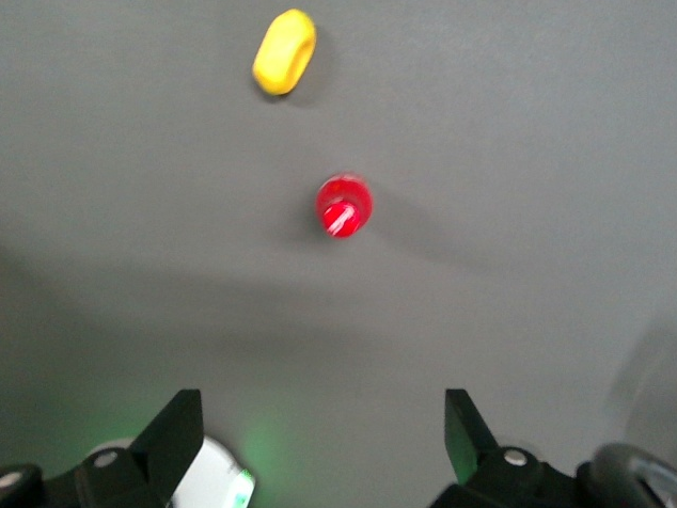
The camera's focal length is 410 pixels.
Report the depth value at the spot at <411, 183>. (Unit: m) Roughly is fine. 0.47 meters
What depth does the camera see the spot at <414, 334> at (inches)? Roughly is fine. 20 inches
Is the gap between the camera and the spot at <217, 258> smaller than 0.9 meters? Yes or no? yes
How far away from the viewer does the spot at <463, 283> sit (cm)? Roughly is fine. 50 centimeters
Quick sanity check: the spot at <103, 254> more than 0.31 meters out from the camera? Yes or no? yes
